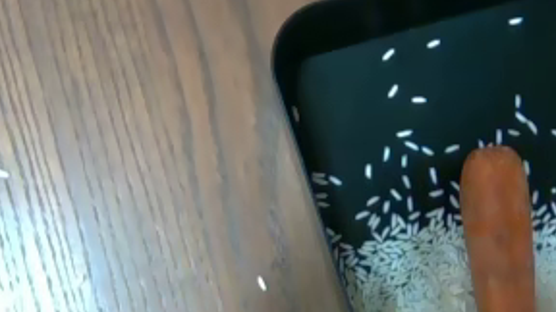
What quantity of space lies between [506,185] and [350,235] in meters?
0.070

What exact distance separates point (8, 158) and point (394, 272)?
0.566 feet

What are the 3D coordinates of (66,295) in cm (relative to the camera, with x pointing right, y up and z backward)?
(-8.8, -5.8, -25.6)

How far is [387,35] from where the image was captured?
292 mm

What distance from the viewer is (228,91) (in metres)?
0.279

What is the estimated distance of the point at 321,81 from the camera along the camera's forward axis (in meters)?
0.285

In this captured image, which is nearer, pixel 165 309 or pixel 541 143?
pixel 165 309

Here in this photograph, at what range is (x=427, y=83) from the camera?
11.49 inches

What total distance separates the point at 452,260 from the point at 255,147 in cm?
10.2

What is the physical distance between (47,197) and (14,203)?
0.013 m

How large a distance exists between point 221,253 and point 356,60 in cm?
10.6

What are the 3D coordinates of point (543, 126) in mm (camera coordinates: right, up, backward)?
(125, 14, -297)

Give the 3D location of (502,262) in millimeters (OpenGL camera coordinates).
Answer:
(95, -46, -263)

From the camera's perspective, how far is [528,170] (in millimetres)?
293

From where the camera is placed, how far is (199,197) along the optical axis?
27.0 centimetres

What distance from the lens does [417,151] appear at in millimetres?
286

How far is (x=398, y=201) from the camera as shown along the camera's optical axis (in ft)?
0.923

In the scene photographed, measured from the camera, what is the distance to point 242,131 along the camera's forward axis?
277 millimetres

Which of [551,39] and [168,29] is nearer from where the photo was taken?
[168,29]

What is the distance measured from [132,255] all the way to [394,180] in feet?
0.393

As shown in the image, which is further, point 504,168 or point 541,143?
point 541,143
